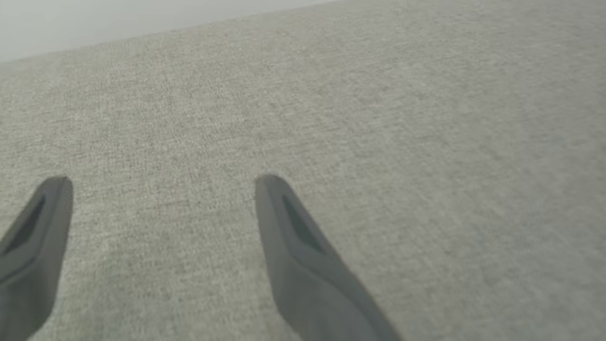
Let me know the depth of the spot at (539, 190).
About 15.4 cm from the camera.
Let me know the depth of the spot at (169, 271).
About 12.2 cm from the camera.
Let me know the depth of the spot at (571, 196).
About 15.3 cm from the camera.
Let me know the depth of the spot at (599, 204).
About 15.0 cm from the camera.
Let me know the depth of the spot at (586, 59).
About 22.3 cm from the camera.
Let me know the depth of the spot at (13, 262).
About 7.2 cm from the camera.
